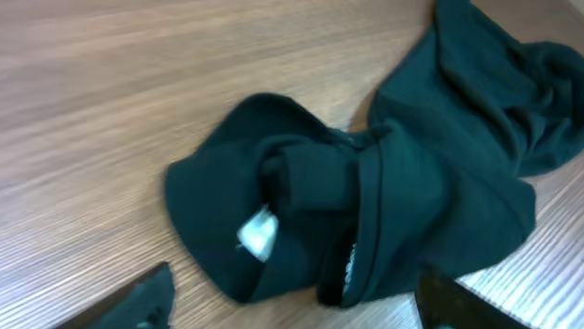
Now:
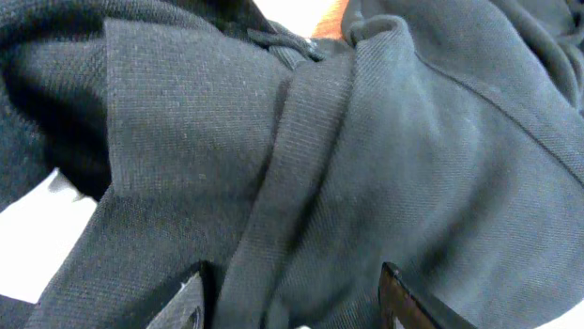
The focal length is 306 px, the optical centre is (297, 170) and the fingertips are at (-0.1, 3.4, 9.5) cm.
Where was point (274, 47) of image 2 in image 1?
[335, 142]
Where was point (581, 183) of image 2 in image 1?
[499, 199]
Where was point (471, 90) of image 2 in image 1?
[438, 154]
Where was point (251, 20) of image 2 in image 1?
[325, 129]
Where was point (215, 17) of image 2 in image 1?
[309, 129]
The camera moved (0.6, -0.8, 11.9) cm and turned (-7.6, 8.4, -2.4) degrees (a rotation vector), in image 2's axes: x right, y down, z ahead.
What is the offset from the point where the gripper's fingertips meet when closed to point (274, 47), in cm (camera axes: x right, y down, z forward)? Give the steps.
Same point in image 1: (335, 142)
Lens distortion: small
Without the rotation = (335, 142) rotated by (7.6, -8.4, 2.4) degrees = (292, 101)
Shift in y = 101 - 47 = 54 px
Pixels from centre = 101 - 170 = -69 px
Depth = (focal length · move down - pixels from centre · move ahead) / shift = (306 · (-0.8) - (-69) · 11.9) / 54 = (-244.8 - (-821.1)) / 54 = 576.3 / 54 = 10.7 cm
Right of the camera = (x - centre x) · depth / focal length = (274 - 297) · 10.7 / 306 = -0.8 cm
Down from the camera = (y - centre y) · depth / focal length = (47 - 170) · 10.7 / 306 = -4.3 cm
From the fingertips = (right, down, depth) - fingertips = (-0.8, -4.3, 10.7) - (-0.1, 3.4, 9.5) = (-0.7, -7.7, 1.2) cm
Between the fingers? no
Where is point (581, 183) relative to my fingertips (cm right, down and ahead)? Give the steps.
Same point in image 1: (499, 199)
Lens distortion: small
Without the rotation = (499, 199) rotated by (7.6, -8.4, 2.4) degrees = (439, 164)
Shift in x = 439 - 581 = -142 px
Pixels from centre = 439 - 297 = 142 px
Depth = (focal length · move right - pixels from centre · move ahead) / shift = (306 · 0.6 - 142 · 11.9) / (-142) = (183.6 - 1689.8) / (-142) = -1506.2 / (-142) = 10.6 cm
Right of the camera ≈ 10.0 cm
Down from the camera ≈ 0.5 cm
From the fingertips = (right, down, depth) - fingertips = (10.0, 0.5, 10.6) - (-0.1, 3.4, 9.5) = (10.1, -2.9, 1.1) cm
Between the fingers? no
